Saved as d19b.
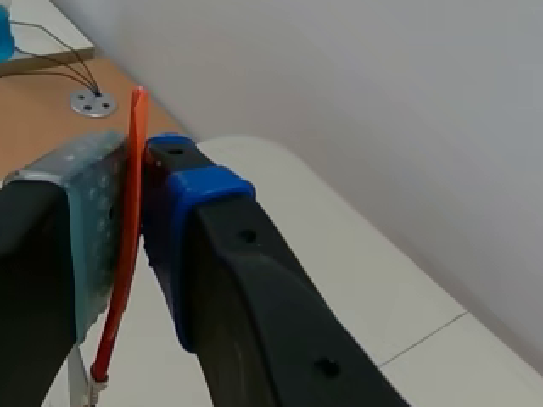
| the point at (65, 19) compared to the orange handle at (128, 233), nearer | orange handle at (128, 233) |
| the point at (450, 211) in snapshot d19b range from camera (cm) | 73.6 |
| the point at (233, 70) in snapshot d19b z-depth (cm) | 91.8 |
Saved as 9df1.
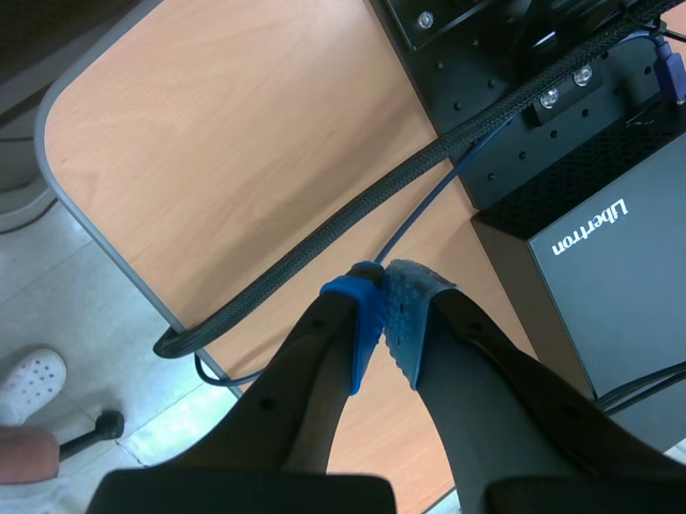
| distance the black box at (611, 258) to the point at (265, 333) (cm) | 25.5 |
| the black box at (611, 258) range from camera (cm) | 28.5 |
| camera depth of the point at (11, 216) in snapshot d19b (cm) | 8.8 |
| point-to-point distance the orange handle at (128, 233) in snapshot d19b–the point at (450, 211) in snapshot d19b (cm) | 65.0 |
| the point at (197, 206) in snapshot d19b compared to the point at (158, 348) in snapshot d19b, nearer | point at (197, 206) in snapshot d19b |
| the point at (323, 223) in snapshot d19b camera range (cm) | 61.6 |
